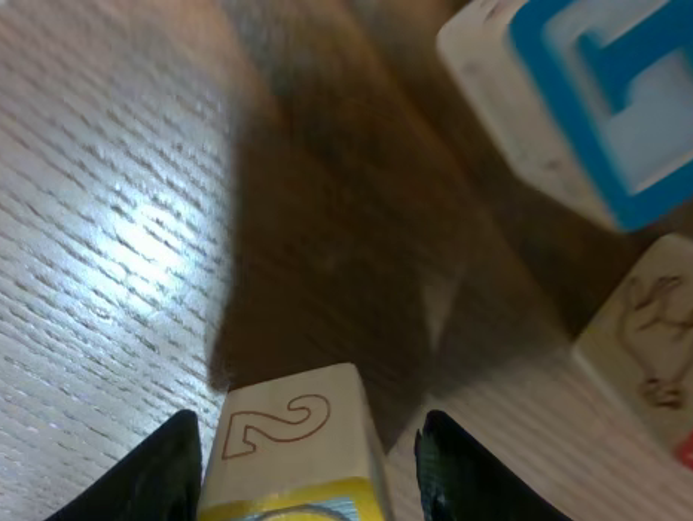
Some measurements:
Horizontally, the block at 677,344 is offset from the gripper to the right.
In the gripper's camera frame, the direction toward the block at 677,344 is up.
